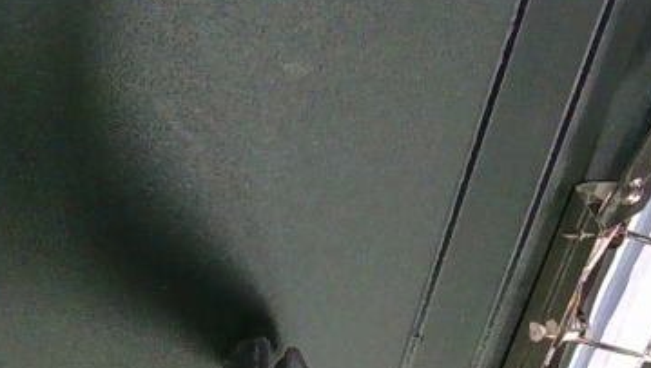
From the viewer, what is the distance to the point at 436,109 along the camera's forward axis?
0.455 feet

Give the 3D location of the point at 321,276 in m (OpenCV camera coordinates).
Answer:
(-0.001, 0.017, 0.145)

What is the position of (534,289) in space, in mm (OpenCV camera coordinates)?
(45, 23, 174)

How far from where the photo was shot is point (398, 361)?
166mm

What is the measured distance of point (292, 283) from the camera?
143 millimetres

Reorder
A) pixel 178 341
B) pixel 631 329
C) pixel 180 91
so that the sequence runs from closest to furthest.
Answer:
pixel 180 91 → pixel 178 341 → pixel 631 329

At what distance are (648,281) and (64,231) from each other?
0.405ft

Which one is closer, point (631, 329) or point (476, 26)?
point (476, 26)

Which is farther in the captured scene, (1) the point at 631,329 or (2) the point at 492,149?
(1) the point at 631,329

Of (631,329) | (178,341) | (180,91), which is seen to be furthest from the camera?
(631,329)

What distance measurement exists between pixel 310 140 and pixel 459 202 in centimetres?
3.7

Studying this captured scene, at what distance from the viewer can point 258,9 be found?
11.6 cm

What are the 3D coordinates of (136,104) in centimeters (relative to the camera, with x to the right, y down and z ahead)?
(-2.7, -1.1, 11.4)

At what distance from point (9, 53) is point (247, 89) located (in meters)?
0.035

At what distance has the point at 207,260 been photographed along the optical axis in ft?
0.433

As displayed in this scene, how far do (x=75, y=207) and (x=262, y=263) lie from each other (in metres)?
0.035

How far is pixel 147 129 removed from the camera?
11.6 centimetres

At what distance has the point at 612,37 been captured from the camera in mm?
149

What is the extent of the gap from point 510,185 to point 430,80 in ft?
0.106

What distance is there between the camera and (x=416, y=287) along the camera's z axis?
0.157 meters

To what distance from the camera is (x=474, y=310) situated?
0.555 ft

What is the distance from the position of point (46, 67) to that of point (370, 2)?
0.049m

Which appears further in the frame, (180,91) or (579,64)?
(579,64)
